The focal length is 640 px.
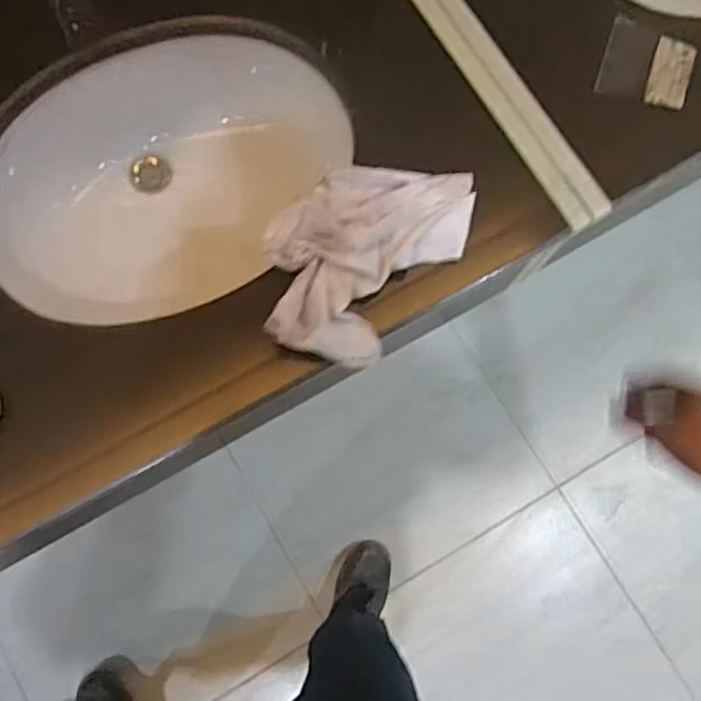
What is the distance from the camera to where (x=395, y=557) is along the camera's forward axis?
1.428 meters

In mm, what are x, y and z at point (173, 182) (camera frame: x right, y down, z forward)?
(-255, -234, 917)

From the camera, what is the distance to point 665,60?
2.594ft

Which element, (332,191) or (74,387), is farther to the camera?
(74,387)

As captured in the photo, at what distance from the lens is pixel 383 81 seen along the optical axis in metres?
1.169

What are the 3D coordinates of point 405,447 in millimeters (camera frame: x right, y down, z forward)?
(125, 234, 1485)

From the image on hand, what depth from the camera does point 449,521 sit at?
4.759ft

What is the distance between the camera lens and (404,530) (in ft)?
4.738

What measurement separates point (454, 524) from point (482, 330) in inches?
17.89

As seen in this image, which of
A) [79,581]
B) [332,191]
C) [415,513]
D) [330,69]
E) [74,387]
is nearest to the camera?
[332,191]

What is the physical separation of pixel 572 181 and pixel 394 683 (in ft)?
2.096

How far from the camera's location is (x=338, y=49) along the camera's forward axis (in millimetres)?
1147

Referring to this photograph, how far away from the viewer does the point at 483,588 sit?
1426mm

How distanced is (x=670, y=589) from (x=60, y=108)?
57.25 inches

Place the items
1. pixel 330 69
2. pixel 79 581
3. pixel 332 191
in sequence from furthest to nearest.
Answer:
pixel 79 581
pixel 330 69
pixel 332 191

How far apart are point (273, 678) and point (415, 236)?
104.4 centimetres

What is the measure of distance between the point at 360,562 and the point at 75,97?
98.2cm

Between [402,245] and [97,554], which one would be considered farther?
[97,554]

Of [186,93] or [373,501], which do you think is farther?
[373,501]

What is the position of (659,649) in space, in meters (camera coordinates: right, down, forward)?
(0.667, 0.652, 1.363)

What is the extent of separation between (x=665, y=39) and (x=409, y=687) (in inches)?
33.03

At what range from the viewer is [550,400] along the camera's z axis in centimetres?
150.8

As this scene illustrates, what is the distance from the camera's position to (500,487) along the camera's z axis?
4.829 feet
